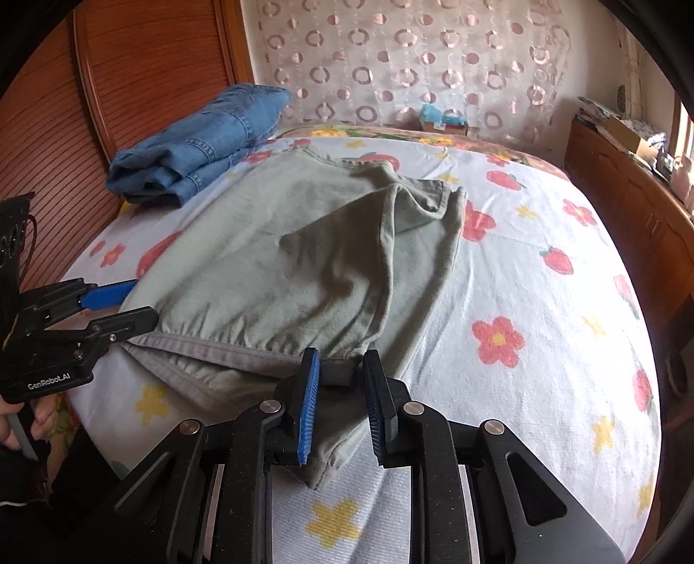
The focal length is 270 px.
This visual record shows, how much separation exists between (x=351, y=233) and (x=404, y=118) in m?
1.987

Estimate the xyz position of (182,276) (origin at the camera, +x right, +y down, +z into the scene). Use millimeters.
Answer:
(-122, -9, 184)

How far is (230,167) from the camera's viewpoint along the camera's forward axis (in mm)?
346

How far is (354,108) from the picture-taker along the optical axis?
5.607 feet

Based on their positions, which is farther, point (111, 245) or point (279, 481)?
point (111, 245)

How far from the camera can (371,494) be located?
0.091 m

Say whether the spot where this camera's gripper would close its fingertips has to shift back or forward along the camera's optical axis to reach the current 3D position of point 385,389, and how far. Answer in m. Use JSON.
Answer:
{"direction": "back", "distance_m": 0.042}

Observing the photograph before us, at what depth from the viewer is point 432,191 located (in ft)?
0.744

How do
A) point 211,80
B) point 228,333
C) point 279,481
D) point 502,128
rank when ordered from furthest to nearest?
point 502,128 → point 211,80 → point 228,333 → point 279,481

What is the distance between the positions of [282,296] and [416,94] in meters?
2.012

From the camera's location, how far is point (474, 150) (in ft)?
3.294

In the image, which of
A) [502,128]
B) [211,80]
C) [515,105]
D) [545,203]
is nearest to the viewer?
[545,203]

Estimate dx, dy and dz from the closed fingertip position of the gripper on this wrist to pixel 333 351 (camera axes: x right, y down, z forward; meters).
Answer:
(-0.004, -0.004, 0.004)

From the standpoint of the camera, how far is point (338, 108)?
5.710ft

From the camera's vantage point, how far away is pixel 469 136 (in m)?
1.520

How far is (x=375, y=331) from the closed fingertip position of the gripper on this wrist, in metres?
0.024

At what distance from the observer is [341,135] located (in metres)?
1.167

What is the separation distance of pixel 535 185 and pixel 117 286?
0.460m

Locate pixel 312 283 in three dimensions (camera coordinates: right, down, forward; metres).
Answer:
(-0.016, -0.003, 0.161)

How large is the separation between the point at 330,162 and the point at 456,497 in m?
0.316

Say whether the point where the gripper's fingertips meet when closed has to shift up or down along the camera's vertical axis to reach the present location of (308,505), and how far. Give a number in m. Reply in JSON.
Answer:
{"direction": "down", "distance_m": 0.060}

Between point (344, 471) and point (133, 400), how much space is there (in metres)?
0.139

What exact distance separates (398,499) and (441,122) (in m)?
1.955

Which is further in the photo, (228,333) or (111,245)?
(111,245)

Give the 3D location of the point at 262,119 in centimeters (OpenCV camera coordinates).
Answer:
(-11.3, -24.7, 32.6)

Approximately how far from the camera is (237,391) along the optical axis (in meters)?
0.125

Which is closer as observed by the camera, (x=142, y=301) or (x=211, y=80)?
(x=142, y=301)
